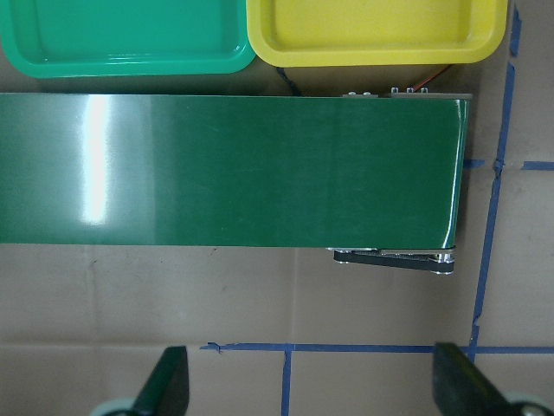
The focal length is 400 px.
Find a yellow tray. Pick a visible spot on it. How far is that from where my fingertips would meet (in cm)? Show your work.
Where the fingertips would meet: at (309, 356), depth ~ 16.0 cm
Yellow tray: at (291, 32), depth ~ 42.7 cm
Forward = object depth - fingertip depth = 42.7 - 16.0 = 26.7 cm
Right of the fingertips ~ -0.1 cm
Down from the fingertips ~ -24.5 cm
Total distance = sqrt(forward**2 + right**2 + down**2) = sqrt(26.7**2 + (-0.1)**2 + (-24.5)**2) = 36.2 cm
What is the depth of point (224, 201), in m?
0.396
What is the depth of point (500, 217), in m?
0.477
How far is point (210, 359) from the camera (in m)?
0.514
